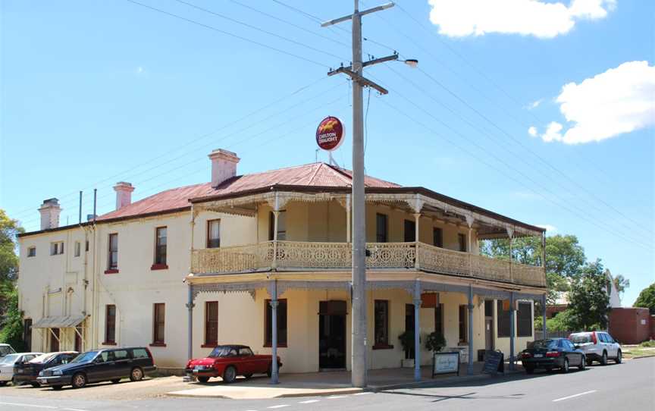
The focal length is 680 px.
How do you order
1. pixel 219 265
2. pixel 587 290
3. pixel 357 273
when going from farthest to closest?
pixel 587 290
pixel 219 265
pixel 357 273

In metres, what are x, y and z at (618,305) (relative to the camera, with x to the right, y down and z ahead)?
(30.25, 10.45, 70.69)

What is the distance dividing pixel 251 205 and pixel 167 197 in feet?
28.1

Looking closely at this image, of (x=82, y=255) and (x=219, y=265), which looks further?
(x=82, y=255)

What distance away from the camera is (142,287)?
1230 inches

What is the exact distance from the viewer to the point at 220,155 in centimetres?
3152

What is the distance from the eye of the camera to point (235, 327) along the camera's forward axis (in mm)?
27609

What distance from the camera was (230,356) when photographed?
23156 millimetres

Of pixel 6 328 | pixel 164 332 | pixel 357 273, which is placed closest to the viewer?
pixel 357 273

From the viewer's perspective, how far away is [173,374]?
28.1 metres

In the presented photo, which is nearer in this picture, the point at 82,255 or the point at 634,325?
the point at 82,255

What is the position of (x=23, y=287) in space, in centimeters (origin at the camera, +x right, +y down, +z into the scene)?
(-1669, 452, 3734)

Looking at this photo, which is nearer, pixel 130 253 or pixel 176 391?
pixel 176 391

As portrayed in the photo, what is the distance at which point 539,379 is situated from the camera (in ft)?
74.4

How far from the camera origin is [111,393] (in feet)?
69.9

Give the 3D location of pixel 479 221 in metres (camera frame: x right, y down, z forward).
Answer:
(6.40, 0.69, 28.62)

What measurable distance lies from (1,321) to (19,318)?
774cm

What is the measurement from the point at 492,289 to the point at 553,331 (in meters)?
20.1

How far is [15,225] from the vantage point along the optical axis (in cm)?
5966

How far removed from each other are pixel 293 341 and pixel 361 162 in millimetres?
8393

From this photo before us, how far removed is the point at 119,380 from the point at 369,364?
9.62m

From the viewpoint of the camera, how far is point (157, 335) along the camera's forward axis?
30.6 m

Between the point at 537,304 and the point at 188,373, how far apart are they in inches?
2069
